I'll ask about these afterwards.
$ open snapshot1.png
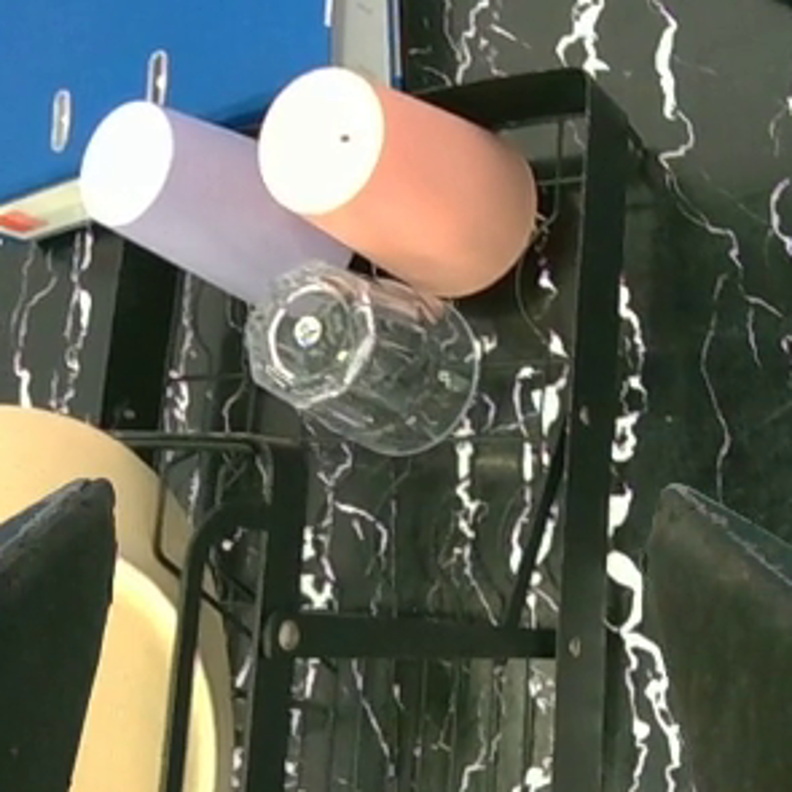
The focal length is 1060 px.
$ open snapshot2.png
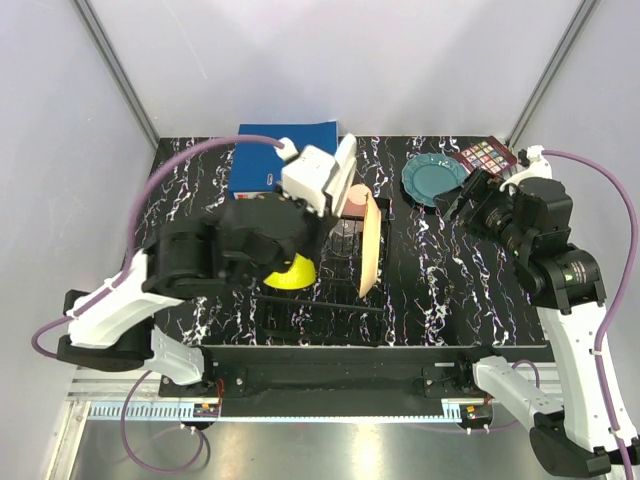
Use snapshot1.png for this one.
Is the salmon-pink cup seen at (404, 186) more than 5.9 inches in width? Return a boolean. false
